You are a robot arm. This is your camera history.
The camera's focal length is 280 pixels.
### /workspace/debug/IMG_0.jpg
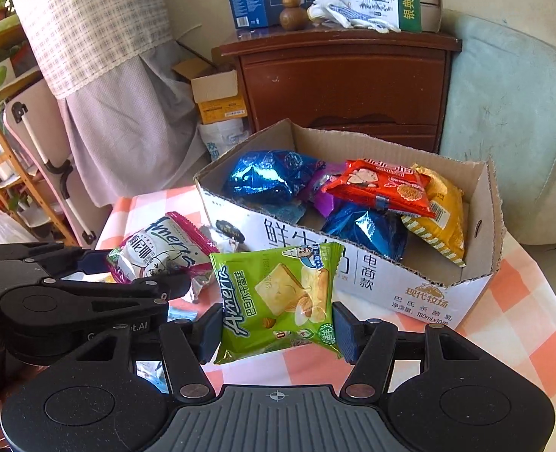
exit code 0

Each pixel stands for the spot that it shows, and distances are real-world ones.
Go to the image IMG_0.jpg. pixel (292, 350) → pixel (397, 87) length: 54.0 cm.
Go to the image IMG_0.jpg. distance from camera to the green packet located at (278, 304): 13.0 cm.
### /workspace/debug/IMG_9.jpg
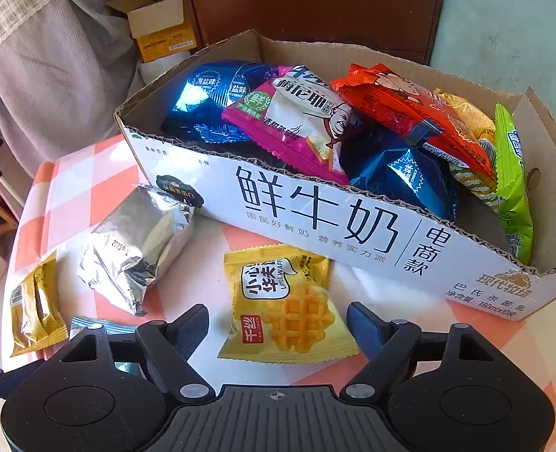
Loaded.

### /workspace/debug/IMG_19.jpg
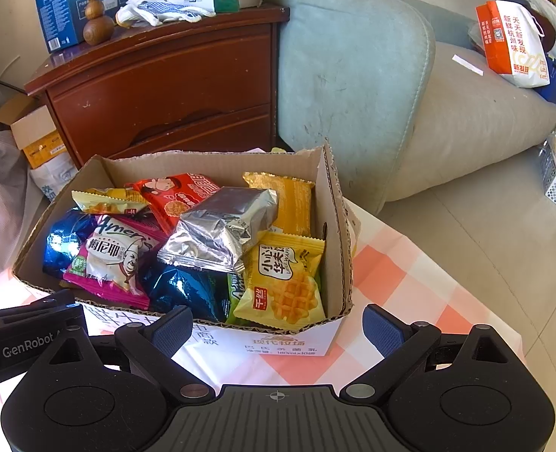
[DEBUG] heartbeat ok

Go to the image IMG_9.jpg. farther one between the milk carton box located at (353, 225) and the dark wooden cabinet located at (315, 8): The dark wooden cabinet.
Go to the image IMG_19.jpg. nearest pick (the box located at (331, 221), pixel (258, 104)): The box located at (331, 221).
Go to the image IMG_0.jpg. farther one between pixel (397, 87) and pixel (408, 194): Pixel (397, 87).
